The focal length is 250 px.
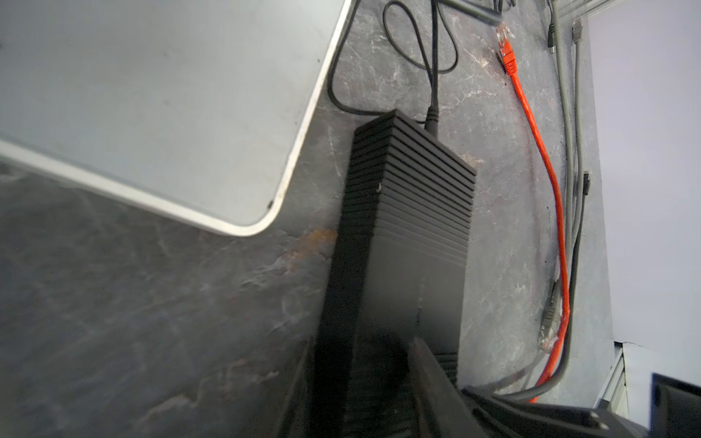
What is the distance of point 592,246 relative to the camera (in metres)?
0.420

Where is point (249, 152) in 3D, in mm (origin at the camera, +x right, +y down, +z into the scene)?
(-30, -17, 71)

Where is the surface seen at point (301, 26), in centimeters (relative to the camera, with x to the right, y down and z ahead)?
(-1.8, -5.9, 8.3)

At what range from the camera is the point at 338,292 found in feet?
0.328

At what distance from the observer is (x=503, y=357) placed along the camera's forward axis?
200mm

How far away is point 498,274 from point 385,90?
0.538 feet

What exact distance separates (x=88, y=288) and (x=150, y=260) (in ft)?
0.046

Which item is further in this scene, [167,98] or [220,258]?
[220,258]

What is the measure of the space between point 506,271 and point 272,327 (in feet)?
0.662

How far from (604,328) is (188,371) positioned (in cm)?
62.3

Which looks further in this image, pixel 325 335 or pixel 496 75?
pixel 496 75

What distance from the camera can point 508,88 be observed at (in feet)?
0.789

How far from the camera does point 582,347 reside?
1.131 ft

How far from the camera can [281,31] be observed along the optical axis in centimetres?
7.8

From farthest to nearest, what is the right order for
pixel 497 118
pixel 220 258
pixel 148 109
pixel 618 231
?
pixel 618 231 → pixel 497 118 → pixel 220 258 → pixel 148 109

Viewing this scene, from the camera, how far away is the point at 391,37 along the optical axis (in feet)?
0.462

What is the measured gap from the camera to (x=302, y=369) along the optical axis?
0.078m
